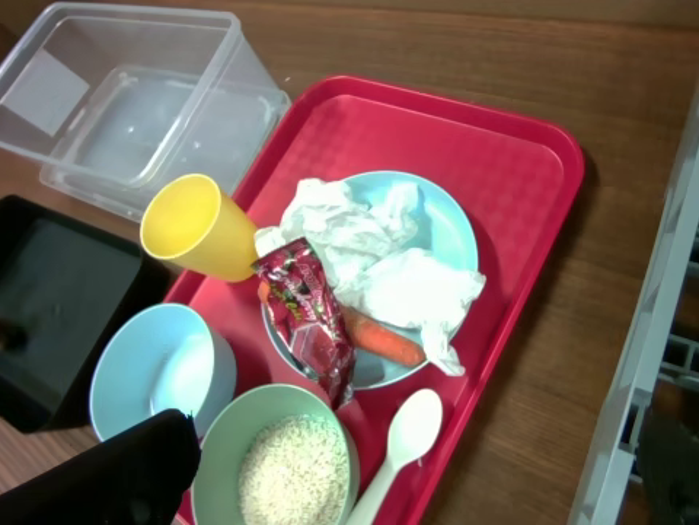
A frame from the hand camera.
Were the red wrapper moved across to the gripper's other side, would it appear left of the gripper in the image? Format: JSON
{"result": "no"}
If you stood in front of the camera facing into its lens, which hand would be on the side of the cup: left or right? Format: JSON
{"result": "right"}
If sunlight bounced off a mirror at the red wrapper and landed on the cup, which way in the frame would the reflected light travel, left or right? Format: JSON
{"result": "left"}
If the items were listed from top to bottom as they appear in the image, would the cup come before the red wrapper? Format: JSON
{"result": "yes"}
